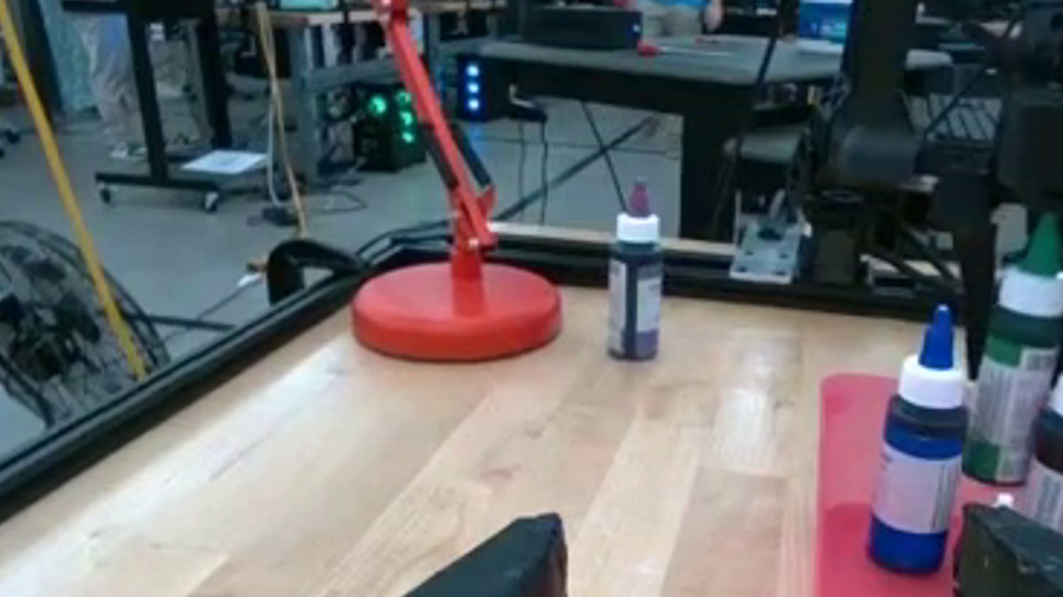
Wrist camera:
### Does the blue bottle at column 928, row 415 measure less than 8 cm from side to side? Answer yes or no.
Yes.

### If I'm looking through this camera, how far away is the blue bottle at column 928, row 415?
About 40.9 cm.

